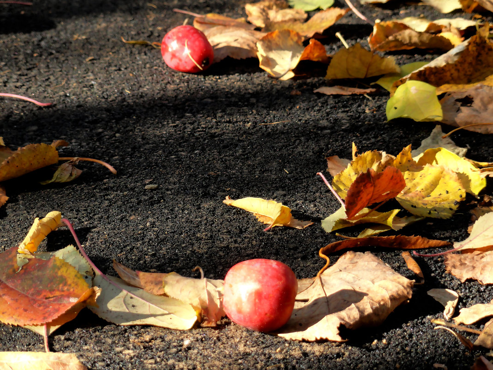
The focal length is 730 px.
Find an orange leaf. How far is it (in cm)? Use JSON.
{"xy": [373, 189], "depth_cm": 32.4}
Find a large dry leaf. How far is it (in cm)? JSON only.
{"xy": [347, 299], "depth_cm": 29.6}
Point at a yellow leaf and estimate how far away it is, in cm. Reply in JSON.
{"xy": [267, 212], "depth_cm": 34.4}
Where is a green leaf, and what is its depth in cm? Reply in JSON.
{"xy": [414, 102], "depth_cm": 41.3}
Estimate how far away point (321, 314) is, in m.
0.293
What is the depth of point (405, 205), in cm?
34.9
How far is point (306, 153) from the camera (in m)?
0.410
